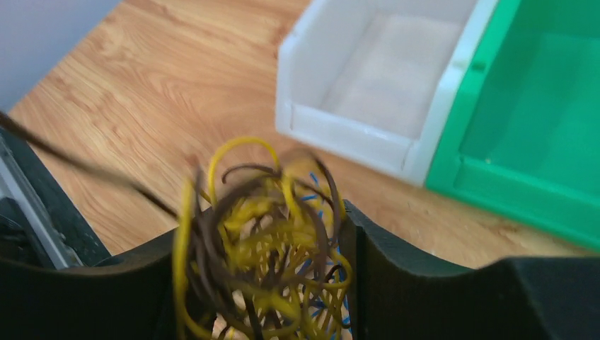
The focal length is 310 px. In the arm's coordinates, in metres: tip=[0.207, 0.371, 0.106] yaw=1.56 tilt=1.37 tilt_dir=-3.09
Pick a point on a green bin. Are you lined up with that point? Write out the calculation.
Green bin: pixel (530, 159)
Where the gripper would land if lowered straight down: (325, 250)
Offset right in the image ≈ 0.147 m
Offset up in the image ≈ 0.051 m
Image right, in the arm's axes = (cos(yaw), sin(yaw)) = (cos(1.56), sin(1.56)) = (0.011, 1.000)
Image up, in the arm's axes = (-sin(yaw), cos(yaw)) = (-1.000, 0.011)
Move = offset right × image right + offset up × image up = 0.147 × (0.011, 1.000) + 0.051 × (-1.000, 0.011) = (-0.049, 0.148) m
New position = tip + move = (0.207, 0.371) + (-0.049, 0.148) = (0.158, 0.519) m
Distance to move = √((-0.049)² + 0.148²) = 0.156 m
Lined up (within 0.02 m)? 0.156 ≥ 0.02, so no
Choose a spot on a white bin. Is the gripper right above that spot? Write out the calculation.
White bin: pixel (376, 54)
Where the gripper would land if lowered straight down: (325, 250)
Offset right in the image ≈ 0.058 m
Offset up in the image ≈ 0.176 m
Image right, in the arm's axes = (cos(yaw), sin(yaw)) = (cos(1.56), sin(1.56)) = (0.011, 1.000)
Image up, in the arm's axes = (-sin(yaw), cos(yaw)) = (-1.000, 0.011)
Move = offset right × image right + offset up × image up = 0.058 × (0.011, 1.000) + 0.176 × (-1.000, 0.011) = (-0.175, 0.060) m
New position = tip + move = (0.207, 0.371) + (-0.175, 0.060) = (0.032, 0.431) m
Distance to move = √((-0.175)² + 0.060²) = 0.185 m
Lined up (within 0.02 m)? 0.185 ≥ 0.02, so no
